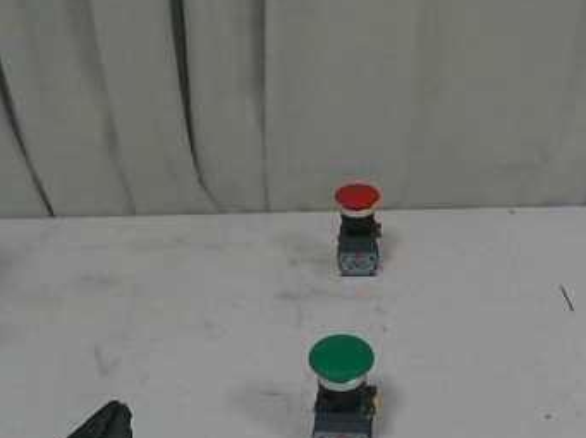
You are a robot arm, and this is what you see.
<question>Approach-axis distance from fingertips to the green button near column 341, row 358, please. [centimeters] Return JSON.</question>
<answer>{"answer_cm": 23.4}</answer>
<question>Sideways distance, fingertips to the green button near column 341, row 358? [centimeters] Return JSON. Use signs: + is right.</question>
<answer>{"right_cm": -0.2}</answer>
